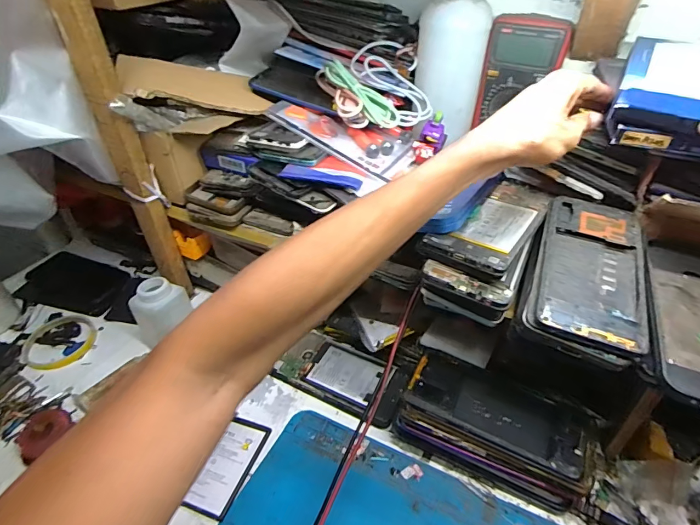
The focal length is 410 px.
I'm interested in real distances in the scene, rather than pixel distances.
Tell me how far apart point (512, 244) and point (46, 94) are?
0.45 m

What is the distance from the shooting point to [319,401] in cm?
47.5

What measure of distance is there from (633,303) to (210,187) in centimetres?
45.5

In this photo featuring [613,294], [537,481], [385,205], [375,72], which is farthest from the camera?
[375,72]

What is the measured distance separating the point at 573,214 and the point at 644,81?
11.7 cm

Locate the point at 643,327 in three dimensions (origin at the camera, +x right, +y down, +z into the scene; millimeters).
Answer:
(208, 46, 293)

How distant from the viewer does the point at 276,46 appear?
526 mm

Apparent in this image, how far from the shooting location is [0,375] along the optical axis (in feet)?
1.71

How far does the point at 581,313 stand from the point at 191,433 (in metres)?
0.27

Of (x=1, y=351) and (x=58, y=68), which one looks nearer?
(x=58, y=68)

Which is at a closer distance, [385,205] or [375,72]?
[385,205]

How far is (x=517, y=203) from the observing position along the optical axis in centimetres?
39.4

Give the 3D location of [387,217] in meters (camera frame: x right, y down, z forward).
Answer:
(0.024, -0.029, 0.266)

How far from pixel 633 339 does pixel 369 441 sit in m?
0.26

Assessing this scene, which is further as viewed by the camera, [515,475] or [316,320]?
[515,475]

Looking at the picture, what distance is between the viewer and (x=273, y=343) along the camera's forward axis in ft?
0.83

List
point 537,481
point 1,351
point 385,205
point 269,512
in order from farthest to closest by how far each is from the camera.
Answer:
point 1,351
point 269,512
point 537,481
point 385,205

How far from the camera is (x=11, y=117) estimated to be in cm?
35.5

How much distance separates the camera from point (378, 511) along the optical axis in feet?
1.24

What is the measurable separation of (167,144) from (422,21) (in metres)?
0.33

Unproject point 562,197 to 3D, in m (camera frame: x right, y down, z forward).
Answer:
(0.199, -0.061, 0.387)

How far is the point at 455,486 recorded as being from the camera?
39.3 centimetres

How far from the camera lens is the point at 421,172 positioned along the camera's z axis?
10.90 inches
